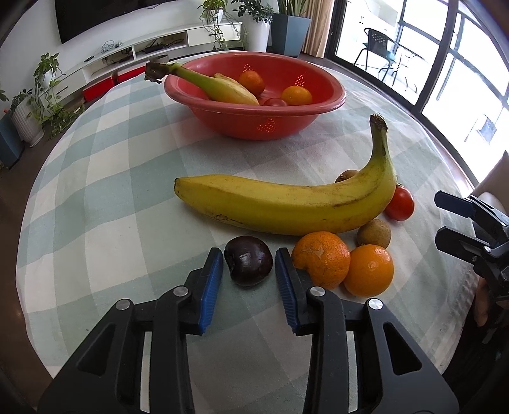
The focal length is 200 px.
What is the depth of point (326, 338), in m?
0.046
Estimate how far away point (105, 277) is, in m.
0.115
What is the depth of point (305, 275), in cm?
9.1
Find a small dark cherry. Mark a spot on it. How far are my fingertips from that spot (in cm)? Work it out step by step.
Where the fingertips would meet: at (248, 255), depth ≈ 13.1 cm
Small dark cherry: at (249, 264), depth ≈ 10.9 cm
Forward = object depth - fingertip depth = 10.9 - 13.1 = -2.2 cm
Right of the fingertips ≈ 0.0 cm
Down from the fingertips ≈ 0.0 cm
Total distance = √(forward² + right² + down²) = √((-2.2)² + 0.0² + 0.0²) = 2.2 cm
